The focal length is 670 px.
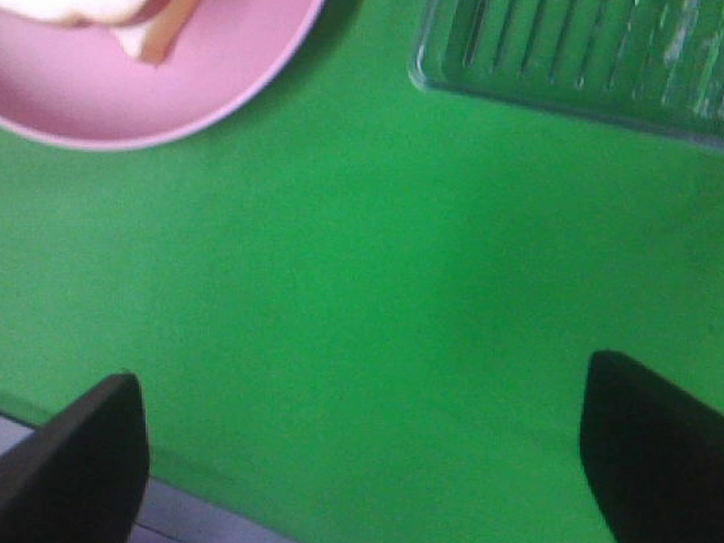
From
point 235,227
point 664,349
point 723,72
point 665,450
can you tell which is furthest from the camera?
point 235,227

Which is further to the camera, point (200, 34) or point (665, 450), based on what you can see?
point (200, 34)

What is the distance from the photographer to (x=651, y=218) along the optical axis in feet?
0.884

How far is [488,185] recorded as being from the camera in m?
0.278

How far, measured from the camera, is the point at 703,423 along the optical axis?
3.72 inches

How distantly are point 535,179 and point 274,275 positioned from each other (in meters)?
0.120

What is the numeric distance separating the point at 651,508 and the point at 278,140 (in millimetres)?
225

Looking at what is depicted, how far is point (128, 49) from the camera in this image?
0.273 metres

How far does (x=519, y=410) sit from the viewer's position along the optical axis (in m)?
0.292

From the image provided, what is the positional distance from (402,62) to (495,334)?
121 mm

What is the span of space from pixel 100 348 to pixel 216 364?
58 millimetres

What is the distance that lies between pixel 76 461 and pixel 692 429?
0.272ft

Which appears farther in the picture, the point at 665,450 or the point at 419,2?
the point at 419,2

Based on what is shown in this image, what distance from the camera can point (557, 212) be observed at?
0.275 m

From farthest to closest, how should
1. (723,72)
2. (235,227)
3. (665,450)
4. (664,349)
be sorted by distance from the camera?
(235,227) > (664,349) > (723,72) > (665,450)

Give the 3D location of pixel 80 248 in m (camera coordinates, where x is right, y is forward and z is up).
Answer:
(-0.132, 0.316, 0.011)

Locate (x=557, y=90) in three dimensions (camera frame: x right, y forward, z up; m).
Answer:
(0.077, 0.267, 0.072)

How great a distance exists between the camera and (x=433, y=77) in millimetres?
274

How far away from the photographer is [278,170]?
292 millimetres

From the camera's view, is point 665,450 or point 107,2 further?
point 107,2

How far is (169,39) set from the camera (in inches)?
11.10

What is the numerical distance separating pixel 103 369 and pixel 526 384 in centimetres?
19.6

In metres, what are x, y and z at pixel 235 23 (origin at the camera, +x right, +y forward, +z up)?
(-0.054, 0.281, 0.105)
